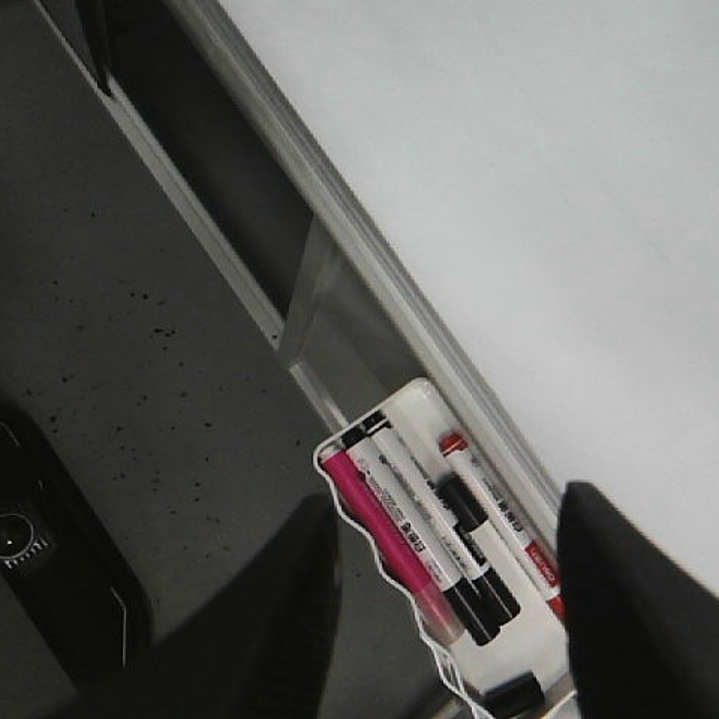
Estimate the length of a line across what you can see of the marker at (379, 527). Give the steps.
Real span ≈ 13.2 cm
Edge pixels: (326, 446), (453, 639)
Span in the image = √((453 - 326)² + (639 - 446)²) = 231 px
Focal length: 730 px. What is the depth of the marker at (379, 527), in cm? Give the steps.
Depth = focal length · real span / span in the image = 730 · 13.2 / 231 = 41.7 cm
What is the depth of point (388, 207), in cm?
29.7
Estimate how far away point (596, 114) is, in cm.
24.0
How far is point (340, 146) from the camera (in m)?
0.300
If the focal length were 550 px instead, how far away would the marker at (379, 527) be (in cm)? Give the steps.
Depth = focal length · real span / span in the image = 550 · 13.2 / 231 = 31.4 cm
